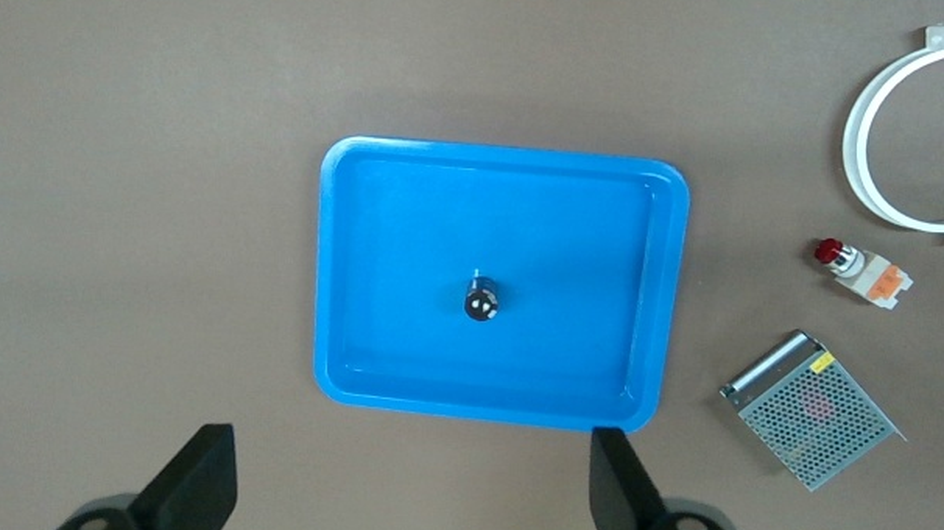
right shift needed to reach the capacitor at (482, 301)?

yes

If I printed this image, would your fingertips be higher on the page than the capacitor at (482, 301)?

No.

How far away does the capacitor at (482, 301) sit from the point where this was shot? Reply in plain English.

I'd say 21.6 in.

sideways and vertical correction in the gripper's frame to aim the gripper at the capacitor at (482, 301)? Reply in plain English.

You'd move 1.5 in right and 1.3 in down.

